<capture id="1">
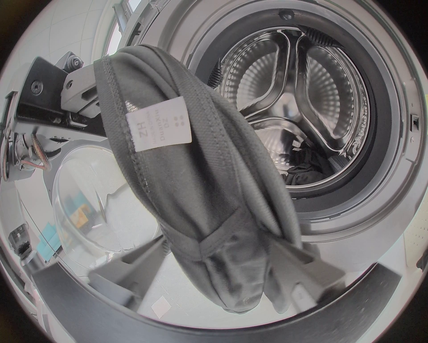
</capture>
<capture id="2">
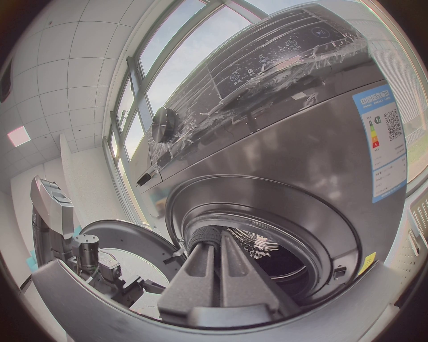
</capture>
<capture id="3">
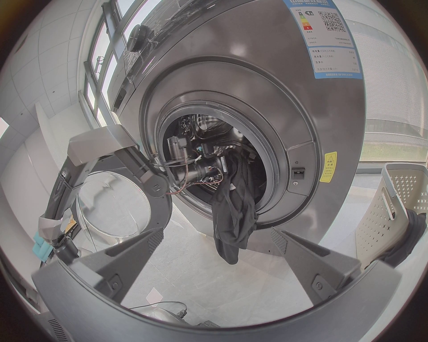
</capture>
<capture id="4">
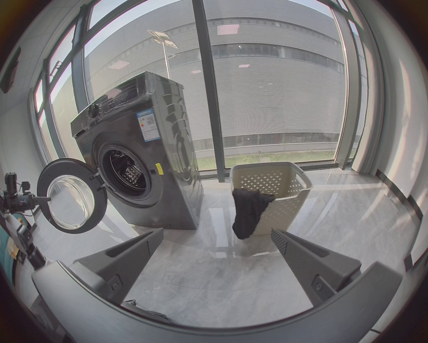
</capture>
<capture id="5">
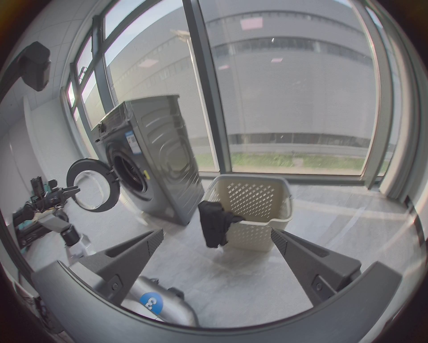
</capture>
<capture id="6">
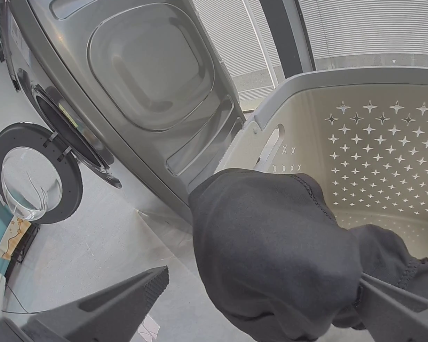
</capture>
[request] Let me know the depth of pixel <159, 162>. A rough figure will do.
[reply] Roughly 15 inches
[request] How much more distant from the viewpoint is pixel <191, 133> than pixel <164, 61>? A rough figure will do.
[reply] Roughly 3 inches
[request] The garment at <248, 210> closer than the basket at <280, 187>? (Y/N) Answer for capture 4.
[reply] Y
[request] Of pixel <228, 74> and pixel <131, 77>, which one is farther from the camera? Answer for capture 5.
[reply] Pixel <131, 77>
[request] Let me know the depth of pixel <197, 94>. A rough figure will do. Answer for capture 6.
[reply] Roughly 17 inches
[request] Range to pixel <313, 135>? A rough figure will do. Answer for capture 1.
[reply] Roughly 12 inches
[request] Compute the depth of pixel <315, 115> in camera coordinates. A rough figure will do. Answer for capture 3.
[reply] Roughly 4 inches
